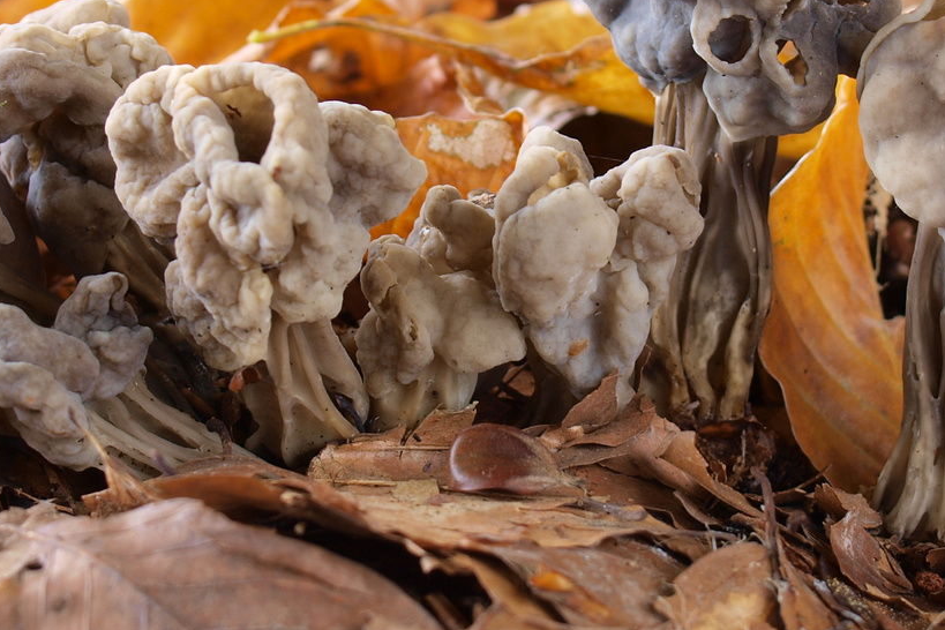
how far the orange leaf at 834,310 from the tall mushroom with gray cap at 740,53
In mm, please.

~58mm.

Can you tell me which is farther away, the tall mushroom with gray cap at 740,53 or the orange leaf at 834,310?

The orange leaf.

